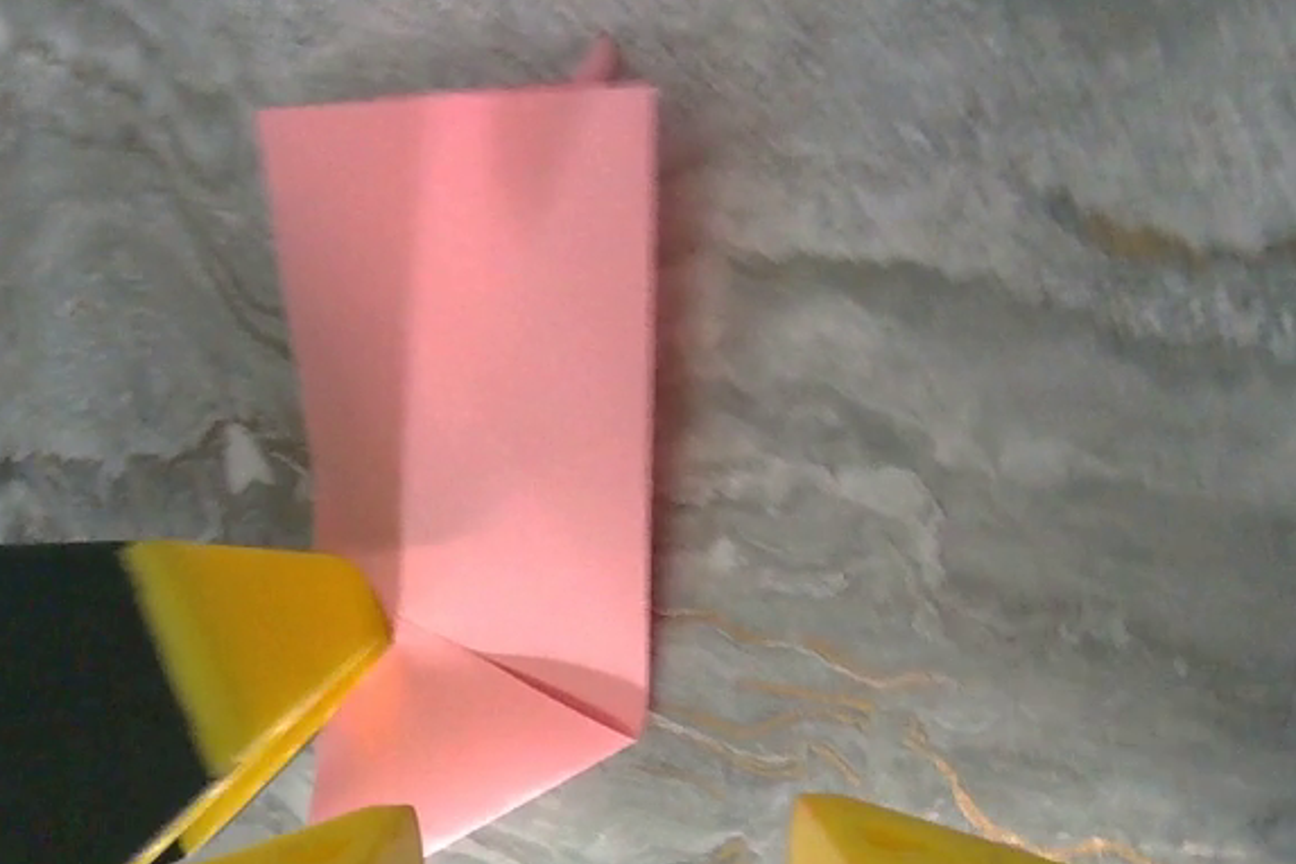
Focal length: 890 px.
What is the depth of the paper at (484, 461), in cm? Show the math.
True span ≈ 13.4 cm
Opposite edges: (456, 96), (511, 808)
Apparent span = √((511 - 456)² + (808 - 96)²) = 714 px
Depth = focal length · true span / apparent span = 890 · 13.4 / 714 = 16.7 cm
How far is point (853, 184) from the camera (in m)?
0.11
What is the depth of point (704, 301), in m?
0.13
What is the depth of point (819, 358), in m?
0.12
